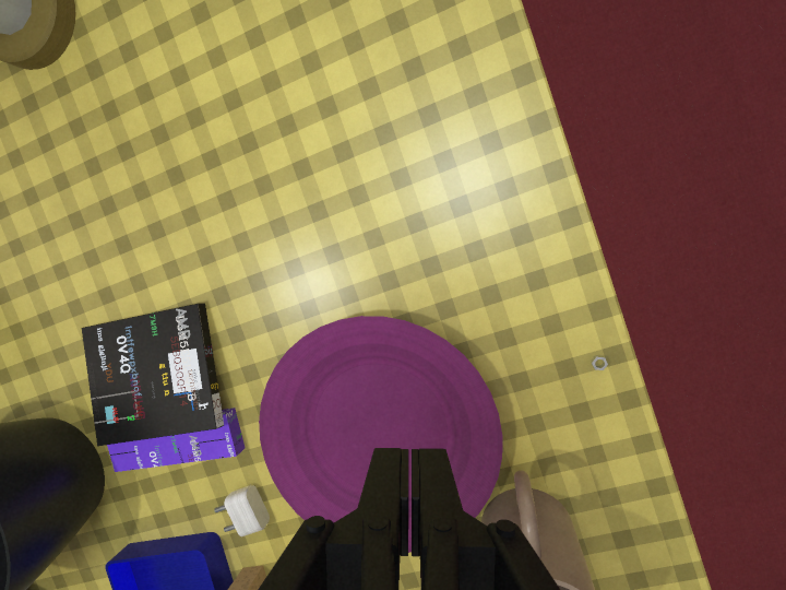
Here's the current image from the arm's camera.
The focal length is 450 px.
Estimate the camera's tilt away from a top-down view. 13 degrees
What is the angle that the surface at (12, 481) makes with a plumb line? 7 degrees
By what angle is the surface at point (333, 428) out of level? 0 degrees
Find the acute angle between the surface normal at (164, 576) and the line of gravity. 0 degrees
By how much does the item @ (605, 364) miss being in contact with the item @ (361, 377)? 76mm
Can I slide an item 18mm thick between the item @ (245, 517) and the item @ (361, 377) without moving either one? Yes
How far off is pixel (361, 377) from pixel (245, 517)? 158mm
